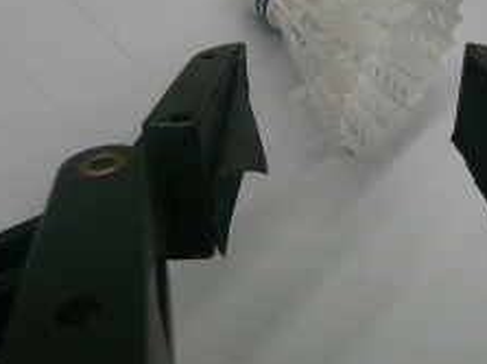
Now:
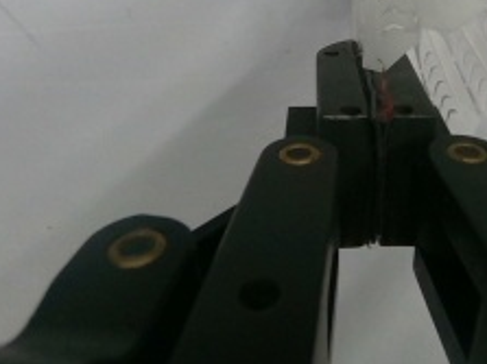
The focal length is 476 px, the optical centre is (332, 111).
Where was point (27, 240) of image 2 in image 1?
hidden
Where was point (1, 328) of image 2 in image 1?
hidden
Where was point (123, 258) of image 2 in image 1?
on the gripper
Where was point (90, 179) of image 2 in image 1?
hidden
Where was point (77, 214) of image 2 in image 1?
hidden
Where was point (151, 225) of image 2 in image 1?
on the gripper
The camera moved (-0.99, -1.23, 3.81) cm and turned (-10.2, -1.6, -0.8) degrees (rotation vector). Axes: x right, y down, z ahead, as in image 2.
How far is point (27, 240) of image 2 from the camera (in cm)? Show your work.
Same point in image 1: hidden, so can't triangulate
Estimated depth ≈ 11.8 cm
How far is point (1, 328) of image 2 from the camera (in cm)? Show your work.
Same point in image 1: hidden, so can't triangulate
Estimated depth ≈ 11.3 cm
